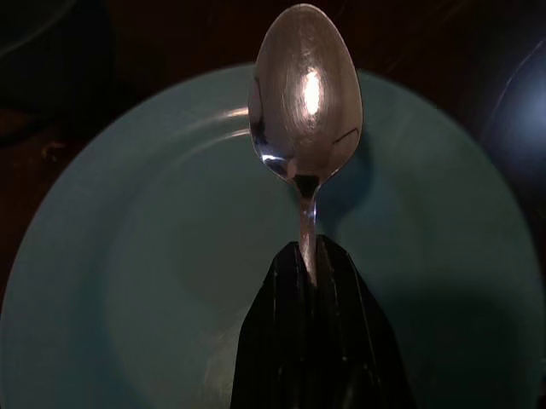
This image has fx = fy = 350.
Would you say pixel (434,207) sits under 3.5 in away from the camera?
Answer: No.
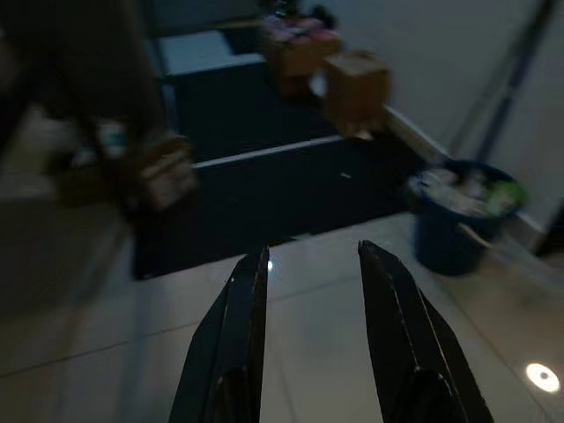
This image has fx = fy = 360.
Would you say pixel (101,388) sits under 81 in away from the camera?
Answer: Yes.
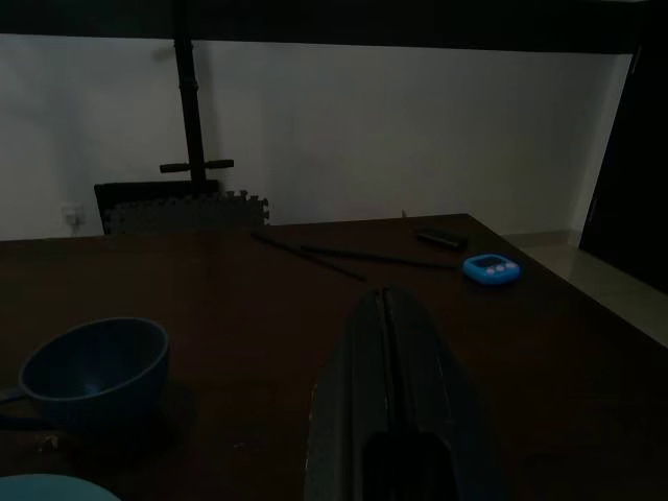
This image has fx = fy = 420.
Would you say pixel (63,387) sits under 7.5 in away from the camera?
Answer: No.
